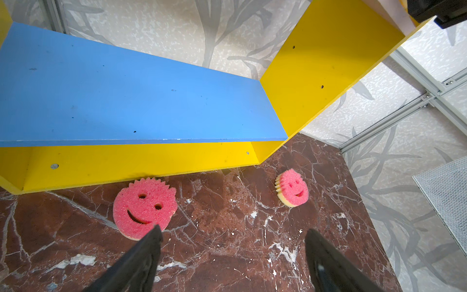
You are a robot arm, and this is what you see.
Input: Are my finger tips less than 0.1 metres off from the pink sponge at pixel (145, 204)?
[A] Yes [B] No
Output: [B]
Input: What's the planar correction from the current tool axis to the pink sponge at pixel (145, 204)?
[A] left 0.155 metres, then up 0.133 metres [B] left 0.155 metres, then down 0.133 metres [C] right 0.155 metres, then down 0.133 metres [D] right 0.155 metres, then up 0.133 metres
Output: [B]
